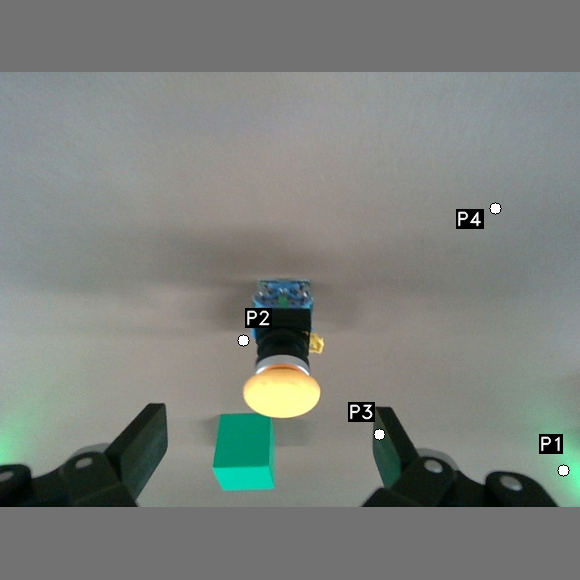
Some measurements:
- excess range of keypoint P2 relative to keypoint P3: 0.120 metres
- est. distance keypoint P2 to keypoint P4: 0.181 metres
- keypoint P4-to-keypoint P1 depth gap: 0.220 metres
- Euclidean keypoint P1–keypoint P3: 0.420 metres
